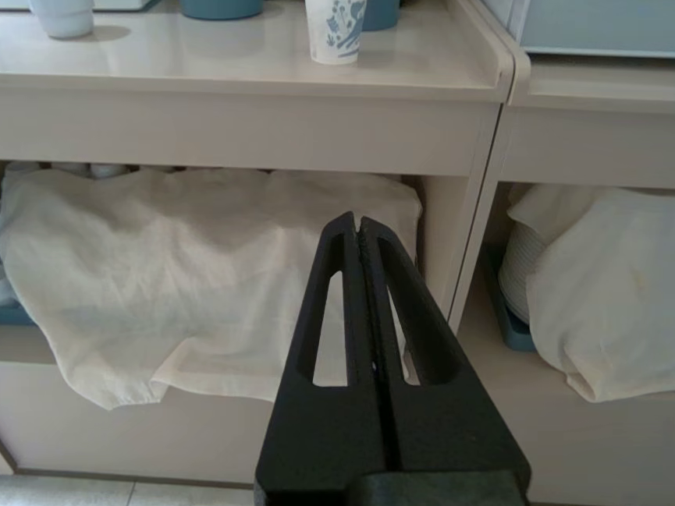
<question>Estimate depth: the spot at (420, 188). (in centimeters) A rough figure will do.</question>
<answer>Approximately 87 cm</answer>
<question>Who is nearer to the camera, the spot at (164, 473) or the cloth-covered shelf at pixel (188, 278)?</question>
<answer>The cloth-covered shelf at pixel (188, 278)</answer>
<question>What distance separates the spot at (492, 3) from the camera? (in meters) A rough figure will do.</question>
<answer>Approximately 0.65 m</answer>
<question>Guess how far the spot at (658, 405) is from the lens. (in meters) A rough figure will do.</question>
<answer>Approximately 0.84 m</answer>
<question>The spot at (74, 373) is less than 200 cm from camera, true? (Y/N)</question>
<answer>Y</answer>
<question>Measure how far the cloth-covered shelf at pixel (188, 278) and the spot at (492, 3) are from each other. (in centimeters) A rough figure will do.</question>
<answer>Approximately 58 cm</answer>
